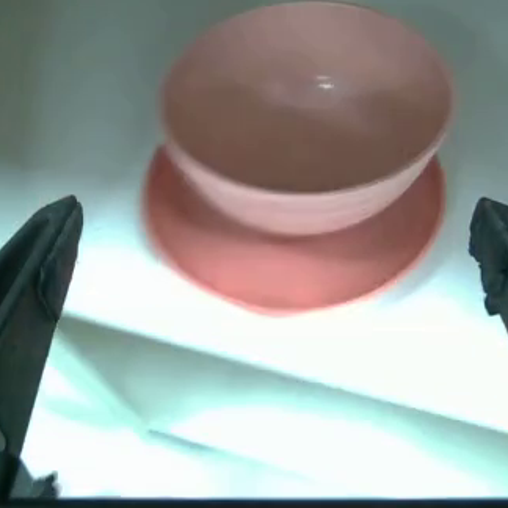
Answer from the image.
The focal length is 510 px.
Operator: The round pink bowl less wide than 30 cm? Return a boolean.
Robot: true
Operator: Which is closer to where the photo was taken from, the round pink bowl or the pink plate located at x=283, y=275?
Robot: Of the round pink bowl and the pink plate located at x=283, y=275, the lower depth value goes to the pink plate.
